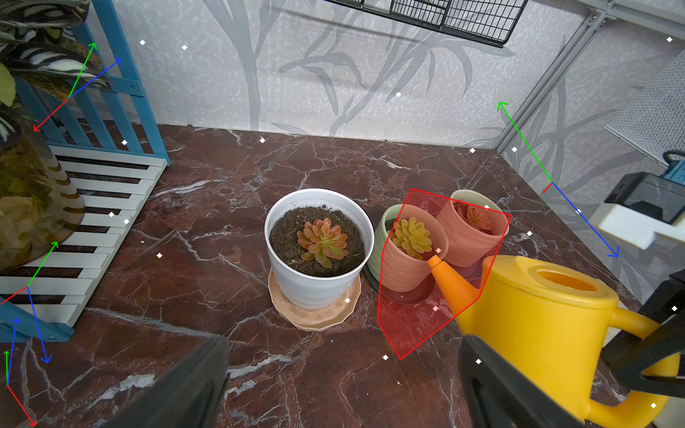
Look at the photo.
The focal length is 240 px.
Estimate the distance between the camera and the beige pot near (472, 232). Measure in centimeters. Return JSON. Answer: {"value_cm": 37.8}
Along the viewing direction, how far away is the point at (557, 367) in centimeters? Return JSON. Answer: {"value_cm": 19.4}
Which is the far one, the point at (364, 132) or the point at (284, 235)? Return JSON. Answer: {"value": "point at (364, 132)"}
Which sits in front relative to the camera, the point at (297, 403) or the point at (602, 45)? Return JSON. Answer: {"value": "point at (297, 403)"}
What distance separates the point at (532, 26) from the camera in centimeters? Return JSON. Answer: {"value_cm": 59.6}
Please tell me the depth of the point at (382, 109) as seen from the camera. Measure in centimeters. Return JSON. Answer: {"value_cm": 65.7}
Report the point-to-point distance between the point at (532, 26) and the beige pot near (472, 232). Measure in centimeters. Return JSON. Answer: {"value_cm": 57.8}
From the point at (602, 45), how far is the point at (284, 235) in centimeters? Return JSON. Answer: {"value_cm": 88.8}
